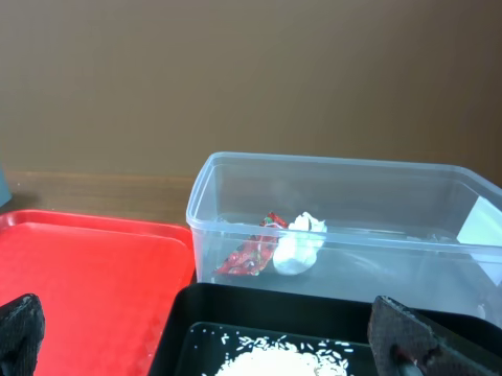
Input: Which of the black tray near (310, 316) or the red tray near (106, 266) is nearest the gripper's fingertips?
Output: The black tray.
